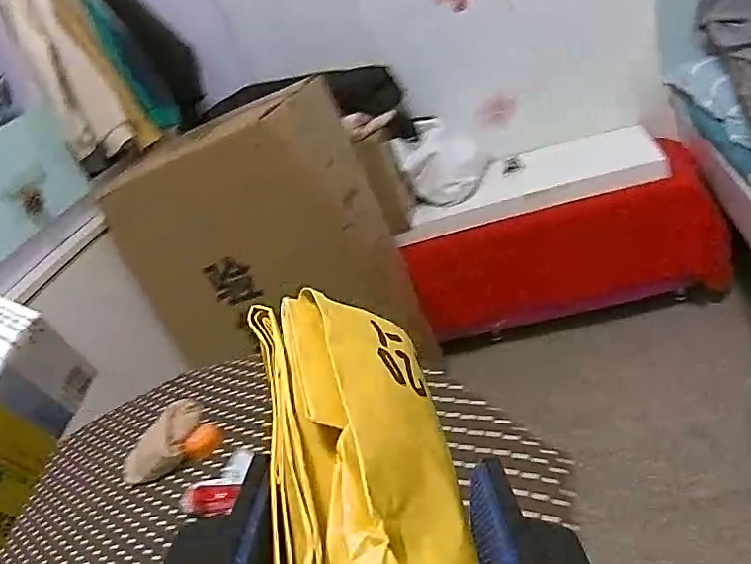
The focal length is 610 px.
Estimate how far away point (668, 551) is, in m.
0.918
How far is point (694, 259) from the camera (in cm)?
132.6
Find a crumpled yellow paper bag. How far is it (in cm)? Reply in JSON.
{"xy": [366, 524], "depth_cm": 8.9}
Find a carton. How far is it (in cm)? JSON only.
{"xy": [0, 406], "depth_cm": 17.5}
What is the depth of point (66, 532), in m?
0.420
